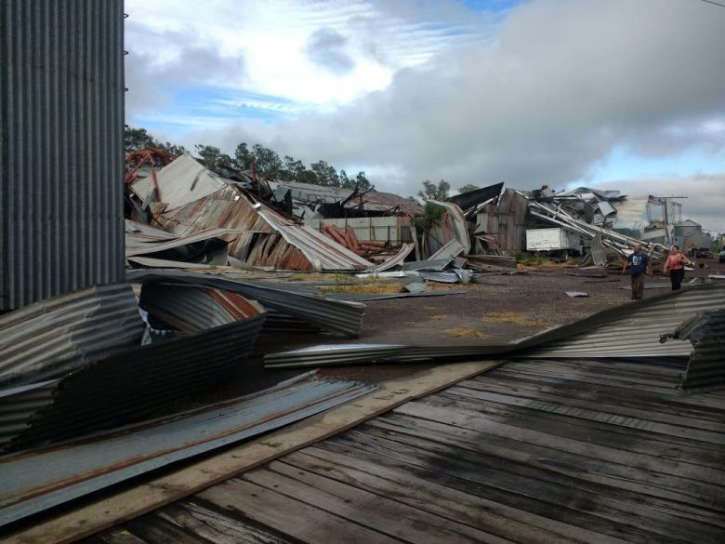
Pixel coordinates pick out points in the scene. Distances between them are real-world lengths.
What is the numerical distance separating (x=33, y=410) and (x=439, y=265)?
16179mm

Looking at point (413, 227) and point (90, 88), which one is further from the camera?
point (413, 227)

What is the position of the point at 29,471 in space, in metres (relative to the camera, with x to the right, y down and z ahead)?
(-1.72, 1.03, 2.86)

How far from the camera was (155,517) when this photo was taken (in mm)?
2420

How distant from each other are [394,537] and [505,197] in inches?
1105

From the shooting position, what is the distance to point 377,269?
18859 millimetres

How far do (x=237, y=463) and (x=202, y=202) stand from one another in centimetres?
2016

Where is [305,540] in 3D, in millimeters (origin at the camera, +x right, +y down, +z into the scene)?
(-231, 1084, 2240)

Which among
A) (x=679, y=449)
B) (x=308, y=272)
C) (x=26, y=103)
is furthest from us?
(x=308, y=272)

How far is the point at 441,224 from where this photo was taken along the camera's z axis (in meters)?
23.8

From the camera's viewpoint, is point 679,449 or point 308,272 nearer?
point 679,449

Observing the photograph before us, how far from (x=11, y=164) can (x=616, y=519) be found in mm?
5364

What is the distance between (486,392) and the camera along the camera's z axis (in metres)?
4.39

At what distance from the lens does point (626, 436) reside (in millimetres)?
3428

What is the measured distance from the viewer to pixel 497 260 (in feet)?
73.8

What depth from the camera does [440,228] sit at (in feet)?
77.6

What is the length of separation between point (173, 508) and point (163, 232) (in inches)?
681

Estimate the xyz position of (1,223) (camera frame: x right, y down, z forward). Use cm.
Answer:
(-322, -43, 495)

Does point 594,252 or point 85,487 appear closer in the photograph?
point 85,487

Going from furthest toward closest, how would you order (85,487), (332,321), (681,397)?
1. (332,321)
2. (681,397)
3. (85,487)

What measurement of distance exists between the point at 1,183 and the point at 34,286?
977 millimetres

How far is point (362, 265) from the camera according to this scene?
19516 mm

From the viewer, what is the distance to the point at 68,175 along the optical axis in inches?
211
